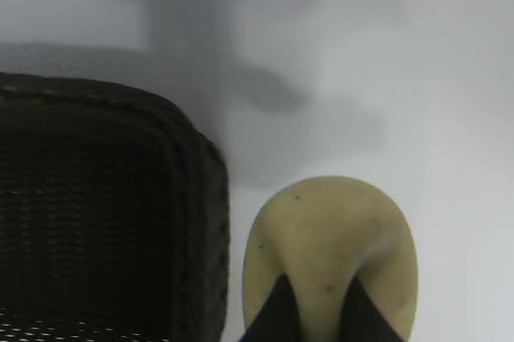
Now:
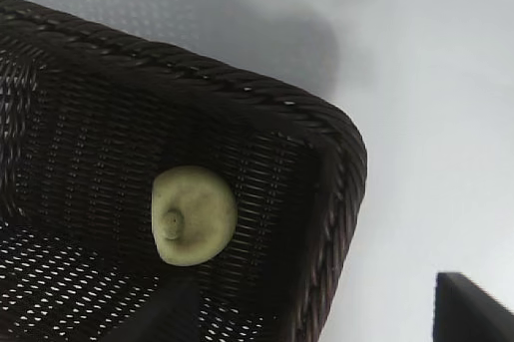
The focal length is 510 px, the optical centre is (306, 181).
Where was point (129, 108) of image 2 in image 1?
[22, 154]
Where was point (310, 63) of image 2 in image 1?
[188, 69]
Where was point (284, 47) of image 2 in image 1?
[160, 59]
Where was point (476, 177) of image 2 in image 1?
[373, 146]
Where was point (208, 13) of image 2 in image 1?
[81, 44]
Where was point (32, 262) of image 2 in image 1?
out of view
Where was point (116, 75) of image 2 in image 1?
[1, 124]
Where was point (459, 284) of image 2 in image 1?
on the gripper
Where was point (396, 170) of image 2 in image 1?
[294, 156]
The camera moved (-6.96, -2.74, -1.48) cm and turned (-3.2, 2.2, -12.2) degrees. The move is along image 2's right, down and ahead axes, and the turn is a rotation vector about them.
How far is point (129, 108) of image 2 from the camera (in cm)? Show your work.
Same point in image 1: (22, 154)
Lens distortion: small
Without the rotation = (22, 154) rotated by (3.2, -2.2, 12.2) degrees = (9, 61)
Parallax in x = 9 - 129 = -120 px
Pixels from centre = 9 - 306 = -297 px
Depth = (focal length * move right - pixels from centre * move ahead) / parallax = (510 * (-6.96) - (-297) * (-1.48)) / (-120) = (-3549.6 - 439.56) / (-120) = -3989.16 / (-120) = 33.2 cm
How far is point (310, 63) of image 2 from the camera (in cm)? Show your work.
Same point in image 1: (188, 69)
Lens distortion: small
Without the rotation = (188, 69) rotated by (3.2, -2.2, 12.2) degrees = (195, 13)
Parallax in x = 195 - 310 = -115 px
Pixels from centre = 195 - 306 = -111 px
Depth = (focal length * move right - pixels from centre * move ahead) / parallax = (510 * (-6.96) - (-111) * (-1.48)) / (-115) = (-3549.6 - 164.28) / (-115) = -3713.88 / (-115) = 32.3 cm
